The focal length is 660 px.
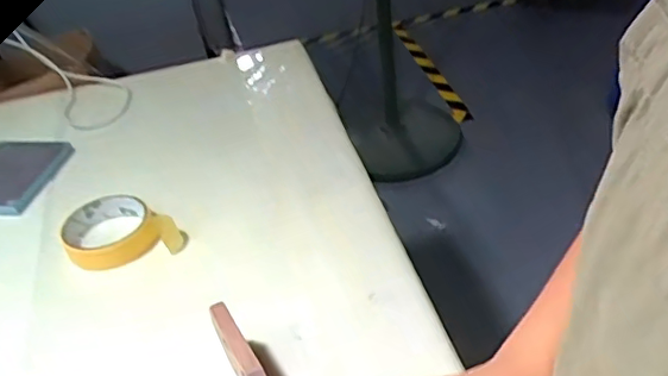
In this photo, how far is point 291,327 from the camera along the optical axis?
1.818 feet

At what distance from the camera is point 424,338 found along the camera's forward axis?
0.526 m

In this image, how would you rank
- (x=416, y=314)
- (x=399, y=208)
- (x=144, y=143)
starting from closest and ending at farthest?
(x=416, y=314) → (x=144, y=143) → (x=399, y=208)

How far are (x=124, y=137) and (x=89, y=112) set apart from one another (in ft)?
0.296

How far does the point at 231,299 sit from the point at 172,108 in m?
0.325

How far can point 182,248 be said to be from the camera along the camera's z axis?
649mm

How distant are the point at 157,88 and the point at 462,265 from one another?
1.091 meters

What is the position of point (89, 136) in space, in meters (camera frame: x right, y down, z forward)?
(-0.296, -0.062, 0.833)

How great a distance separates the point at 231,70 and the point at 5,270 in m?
0.371

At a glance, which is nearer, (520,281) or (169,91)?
(169,91)

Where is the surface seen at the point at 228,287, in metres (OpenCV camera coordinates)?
(-0.095, 0.090, 0.608)

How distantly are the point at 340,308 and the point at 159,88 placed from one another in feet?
1.432

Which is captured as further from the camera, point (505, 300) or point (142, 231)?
point (505, 300)

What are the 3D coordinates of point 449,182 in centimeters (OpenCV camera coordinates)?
(30.4, -1.4, 172.5)

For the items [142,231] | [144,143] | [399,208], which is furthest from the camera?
[399,208]

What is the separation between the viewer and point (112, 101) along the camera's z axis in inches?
34.45

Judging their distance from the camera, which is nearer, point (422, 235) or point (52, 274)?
point (52, 274)

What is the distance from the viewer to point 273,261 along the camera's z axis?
630 mm

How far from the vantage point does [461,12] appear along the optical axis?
207.6 cm

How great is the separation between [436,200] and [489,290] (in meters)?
0.343

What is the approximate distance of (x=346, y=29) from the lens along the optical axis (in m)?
2.082

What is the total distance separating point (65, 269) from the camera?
659 millimetres

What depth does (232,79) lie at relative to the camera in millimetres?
871
